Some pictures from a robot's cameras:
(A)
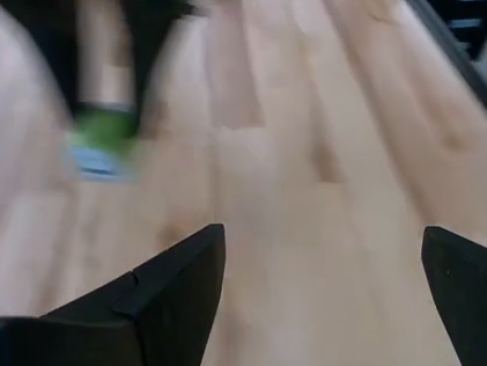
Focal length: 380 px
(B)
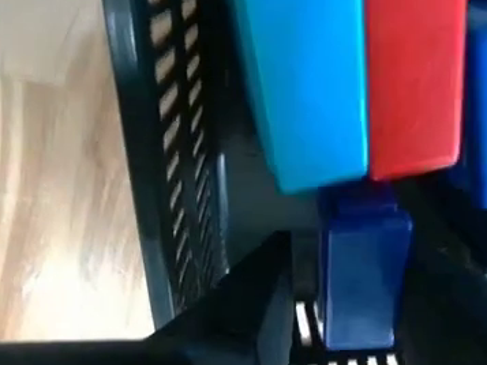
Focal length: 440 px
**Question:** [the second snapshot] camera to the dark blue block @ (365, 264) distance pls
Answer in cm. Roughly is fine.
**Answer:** 8 centimetres

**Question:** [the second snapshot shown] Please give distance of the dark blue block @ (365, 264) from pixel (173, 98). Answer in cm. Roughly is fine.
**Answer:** 5 centimetres

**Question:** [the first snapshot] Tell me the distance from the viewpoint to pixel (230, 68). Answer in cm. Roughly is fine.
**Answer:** 35 centimetres

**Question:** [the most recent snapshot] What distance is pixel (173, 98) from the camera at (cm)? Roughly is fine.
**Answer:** 9 centimetres

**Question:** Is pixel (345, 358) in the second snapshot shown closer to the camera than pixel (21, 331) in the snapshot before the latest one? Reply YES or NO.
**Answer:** NO

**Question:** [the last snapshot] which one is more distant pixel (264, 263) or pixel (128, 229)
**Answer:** pixel (128, 229)

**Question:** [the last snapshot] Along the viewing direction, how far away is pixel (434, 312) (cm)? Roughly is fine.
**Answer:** 7 centimetres

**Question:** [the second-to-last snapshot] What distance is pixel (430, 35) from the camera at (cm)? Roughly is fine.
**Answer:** 36 centimetres

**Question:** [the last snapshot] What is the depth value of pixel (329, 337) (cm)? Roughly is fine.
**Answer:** 9 centimetres

